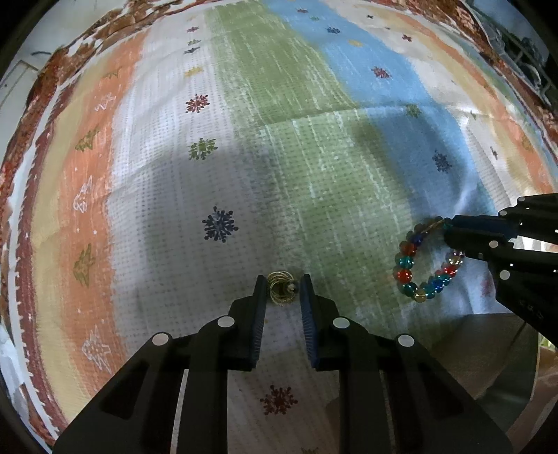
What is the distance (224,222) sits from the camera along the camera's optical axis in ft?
0.42

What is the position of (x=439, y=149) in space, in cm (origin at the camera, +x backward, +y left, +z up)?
(-14.7, -14.4, 7.4)

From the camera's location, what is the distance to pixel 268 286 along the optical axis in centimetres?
11.9

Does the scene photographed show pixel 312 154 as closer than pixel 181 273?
No

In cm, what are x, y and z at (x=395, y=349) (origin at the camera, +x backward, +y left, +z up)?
(-6.2, -4.2, -4.4)

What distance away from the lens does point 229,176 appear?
135 mm

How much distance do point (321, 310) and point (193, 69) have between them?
24.9 centimetres

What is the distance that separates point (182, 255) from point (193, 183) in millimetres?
49

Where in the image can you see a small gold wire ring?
(281, 287)

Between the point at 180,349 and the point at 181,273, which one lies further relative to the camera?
the point at 181,273

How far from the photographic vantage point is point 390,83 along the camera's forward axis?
0.538ft

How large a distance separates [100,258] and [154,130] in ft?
0.38

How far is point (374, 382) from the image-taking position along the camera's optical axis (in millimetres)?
48

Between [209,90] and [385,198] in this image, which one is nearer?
[385,198]

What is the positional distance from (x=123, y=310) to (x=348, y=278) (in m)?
0.15

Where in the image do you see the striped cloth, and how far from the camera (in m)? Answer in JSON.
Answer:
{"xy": [279, 147], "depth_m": 0.141}

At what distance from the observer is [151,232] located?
0.409ft

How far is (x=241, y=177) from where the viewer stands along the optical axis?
13.5cm

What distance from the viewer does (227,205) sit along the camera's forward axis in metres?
0.13
